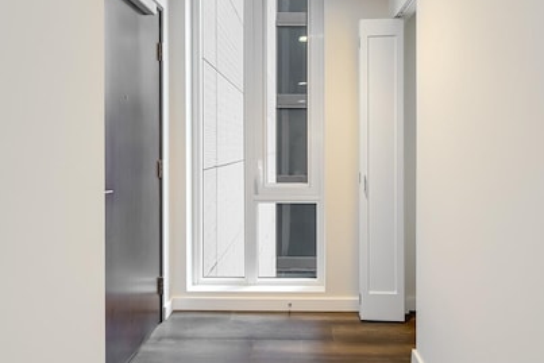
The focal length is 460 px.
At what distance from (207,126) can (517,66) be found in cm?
269

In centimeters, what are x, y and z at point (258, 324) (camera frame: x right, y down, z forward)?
(-8, 96, 324)

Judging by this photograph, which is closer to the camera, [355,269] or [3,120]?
[3,120]

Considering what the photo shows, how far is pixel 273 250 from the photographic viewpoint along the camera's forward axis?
3.75m

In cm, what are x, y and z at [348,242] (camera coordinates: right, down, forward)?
(57, 44, 343)

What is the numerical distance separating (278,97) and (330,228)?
108 centimetres

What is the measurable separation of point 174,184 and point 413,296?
1.92 m

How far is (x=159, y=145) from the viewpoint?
10.6 ft

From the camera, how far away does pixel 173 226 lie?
3467mm

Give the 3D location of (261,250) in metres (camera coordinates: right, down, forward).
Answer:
(-0.08, 0.54, 3.74)

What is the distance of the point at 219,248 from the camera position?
379 centimetres

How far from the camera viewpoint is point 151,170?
10.0 feet

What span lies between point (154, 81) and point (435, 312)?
2.19 meters

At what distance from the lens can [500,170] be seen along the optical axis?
137 cm

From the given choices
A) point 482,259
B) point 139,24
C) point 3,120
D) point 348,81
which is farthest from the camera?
point 348,81

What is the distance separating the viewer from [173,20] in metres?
3.35

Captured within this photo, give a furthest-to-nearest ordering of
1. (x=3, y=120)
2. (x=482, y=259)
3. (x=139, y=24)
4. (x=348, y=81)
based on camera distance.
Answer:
1. (x=348, y=81)
2. (x=139, y=24)
3. (x=482, y=259)
4. (x=3, y=120)

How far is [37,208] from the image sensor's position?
0.76m

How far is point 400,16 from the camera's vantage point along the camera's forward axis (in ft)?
9.82

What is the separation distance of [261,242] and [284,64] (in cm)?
142

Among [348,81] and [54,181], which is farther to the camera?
[348,81]

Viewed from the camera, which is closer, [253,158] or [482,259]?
[482,259]

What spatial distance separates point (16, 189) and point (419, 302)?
2135 millimetres
